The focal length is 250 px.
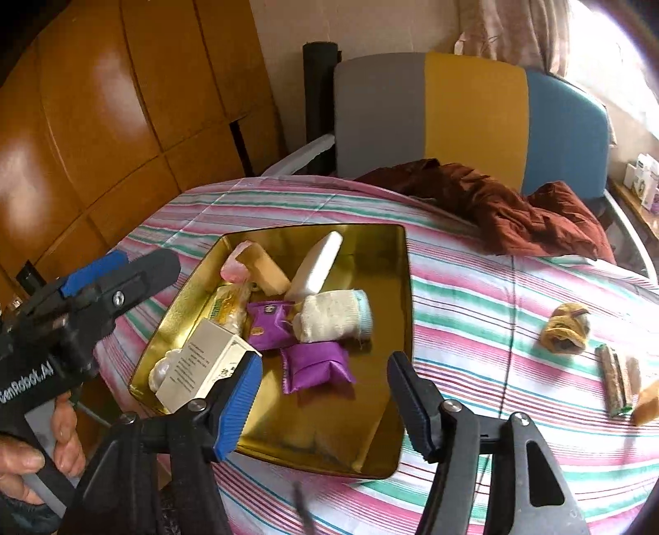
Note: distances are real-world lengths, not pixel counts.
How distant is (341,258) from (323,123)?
0.93 metres

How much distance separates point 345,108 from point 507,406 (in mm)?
1048

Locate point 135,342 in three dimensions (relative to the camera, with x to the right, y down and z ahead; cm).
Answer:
(-29.8, 8.8, 31.3)

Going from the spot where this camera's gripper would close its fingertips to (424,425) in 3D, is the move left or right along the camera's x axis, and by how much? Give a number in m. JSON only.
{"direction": "right", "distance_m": 0.032}

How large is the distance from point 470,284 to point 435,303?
5.9cm

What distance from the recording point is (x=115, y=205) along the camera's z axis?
2.101 feet

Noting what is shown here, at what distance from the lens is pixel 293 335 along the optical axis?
10.00 inches

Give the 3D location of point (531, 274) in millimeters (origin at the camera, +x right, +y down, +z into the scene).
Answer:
(297, -18, 271)

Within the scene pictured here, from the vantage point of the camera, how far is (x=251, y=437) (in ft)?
0.67

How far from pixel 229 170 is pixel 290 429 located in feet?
3.90

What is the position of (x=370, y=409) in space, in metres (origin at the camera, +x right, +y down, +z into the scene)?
(0.043, 0.111, 0.209)

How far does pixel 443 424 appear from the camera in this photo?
0.07 meters

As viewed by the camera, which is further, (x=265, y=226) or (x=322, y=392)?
(x=265, y=226)

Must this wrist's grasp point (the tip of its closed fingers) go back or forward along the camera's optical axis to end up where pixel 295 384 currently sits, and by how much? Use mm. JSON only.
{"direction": "forward", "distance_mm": 76}

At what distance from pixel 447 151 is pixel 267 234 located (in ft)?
2.43

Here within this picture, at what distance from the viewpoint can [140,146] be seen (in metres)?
0.65

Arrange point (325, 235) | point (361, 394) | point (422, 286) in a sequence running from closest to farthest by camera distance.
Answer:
point (361, 394)
point (422, 286)
point (325, 235)

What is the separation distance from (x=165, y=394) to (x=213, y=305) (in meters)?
0.14

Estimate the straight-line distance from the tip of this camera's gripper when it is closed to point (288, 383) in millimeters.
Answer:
97

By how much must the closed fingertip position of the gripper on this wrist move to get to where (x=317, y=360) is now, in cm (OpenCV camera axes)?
(-0.6, 2.6, 8.2)

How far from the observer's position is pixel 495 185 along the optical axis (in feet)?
0.97

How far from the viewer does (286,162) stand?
29.59 inches

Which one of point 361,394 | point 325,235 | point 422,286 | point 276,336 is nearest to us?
point 361,394

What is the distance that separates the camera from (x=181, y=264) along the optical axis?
0.43 m

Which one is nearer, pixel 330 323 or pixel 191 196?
pixel 330 323

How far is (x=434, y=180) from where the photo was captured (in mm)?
389

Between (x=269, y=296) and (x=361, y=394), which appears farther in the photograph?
(x=269, y=296)
